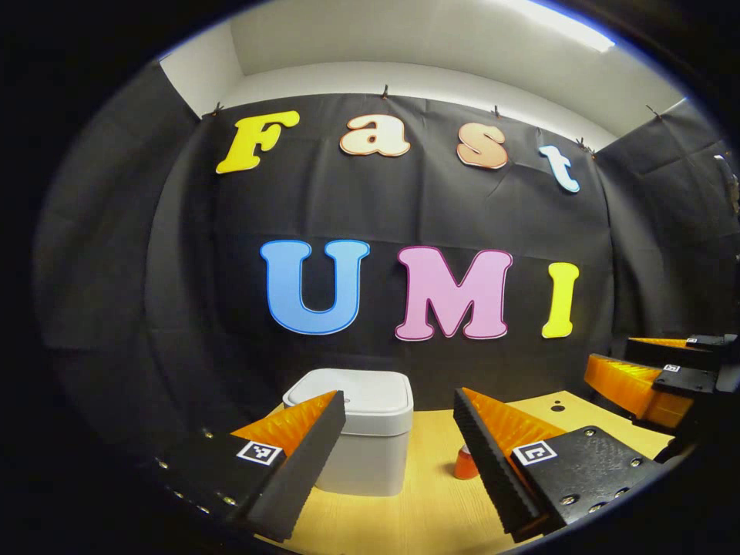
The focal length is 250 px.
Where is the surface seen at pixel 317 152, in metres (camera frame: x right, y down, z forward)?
(-0.190, -0.484, 0.732)

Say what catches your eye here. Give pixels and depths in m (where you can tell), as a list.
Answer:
- wooden desk (429, 509)
- white bin (365, 439): 0.287 m
- red pop can (464, 465): 0.333 m

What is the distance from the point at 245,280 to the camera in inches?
28.94

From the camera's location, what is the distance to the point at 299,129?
0.741m

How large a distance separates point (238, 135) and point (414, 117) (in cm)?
71.1

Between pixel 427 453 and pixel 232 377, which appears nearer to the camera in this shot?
pixel 427 453

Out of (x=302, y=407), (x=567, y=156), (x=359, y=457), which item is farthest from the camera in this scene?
(x=567, y=156)

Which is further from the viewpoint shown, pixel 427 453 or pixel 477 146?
pixel 477 146

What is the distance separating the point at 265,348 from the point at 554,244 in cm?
105.8

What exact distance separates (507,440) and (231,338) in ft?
2.890

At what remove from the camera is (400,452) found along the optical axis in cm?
29.3

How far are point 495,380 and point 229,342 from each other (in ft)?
3.064

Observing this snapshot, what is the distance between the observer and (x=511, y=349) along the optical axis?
679 mm

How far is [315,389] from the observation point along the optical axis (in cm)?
37.7

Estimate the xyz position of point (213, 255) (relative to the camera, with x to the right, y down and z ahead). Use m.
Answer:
(-0.561, -0.092, 0.747)

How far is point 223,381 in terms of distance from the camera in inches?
28.99

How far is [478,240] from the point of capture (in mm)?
701

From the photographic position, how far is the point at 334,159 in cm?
73.4
